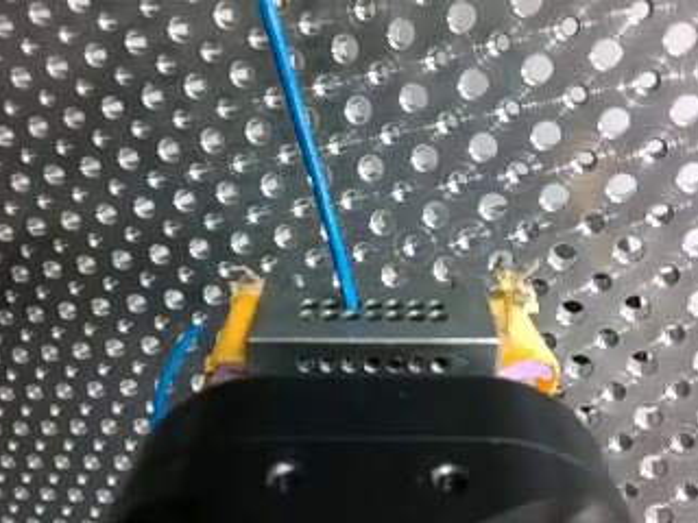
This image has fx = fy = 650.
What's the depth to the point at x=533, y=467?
Approx. 7.3 centimeters.

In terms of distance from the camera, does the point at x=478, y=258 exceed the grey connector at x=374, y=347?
Yep.

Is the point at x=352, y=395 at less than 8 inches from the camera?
Yep.

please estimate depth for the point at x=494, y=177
Approx. 21.6 centimeters.

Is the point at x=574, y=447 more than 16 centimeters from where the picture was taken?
Nope.

